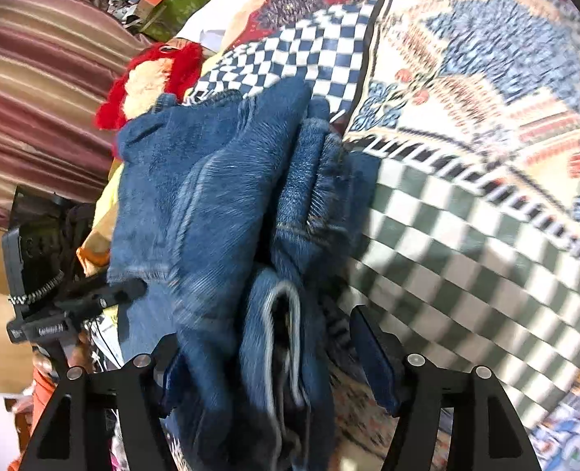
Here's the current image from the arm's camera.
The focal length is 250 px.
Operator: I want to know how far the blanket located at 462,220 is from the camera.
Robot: It's about 10.1 centimeters away.
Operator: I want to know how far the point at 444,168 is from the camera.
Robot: It's about 10.9 centimeters away.
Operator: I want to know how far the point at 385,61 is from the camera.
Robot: It's about 14.6 centimeters away.
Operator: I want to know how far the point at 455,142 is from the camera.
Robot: It's about 10.6 centimeters away.
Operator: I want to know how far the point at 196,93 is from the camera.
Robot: It's about 27.6 centimeters away.
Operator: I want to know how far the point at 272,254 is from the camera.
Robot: It's about 10.4 centimeters away.
